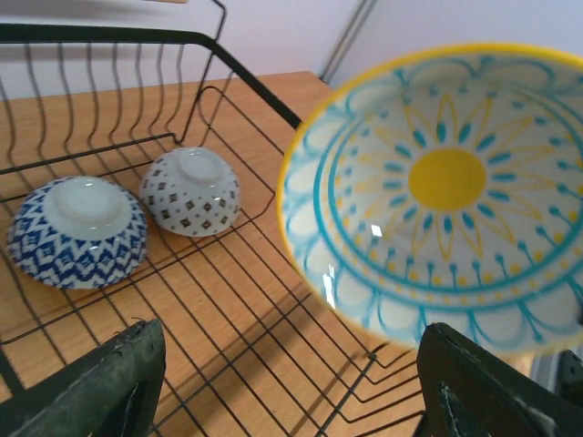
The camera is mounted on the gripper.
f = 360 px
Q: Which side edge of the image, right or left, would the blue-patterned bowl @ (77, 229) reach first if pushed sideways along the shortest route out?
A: left
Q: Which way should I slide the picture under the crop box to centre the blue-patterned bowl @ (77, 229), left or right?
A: right
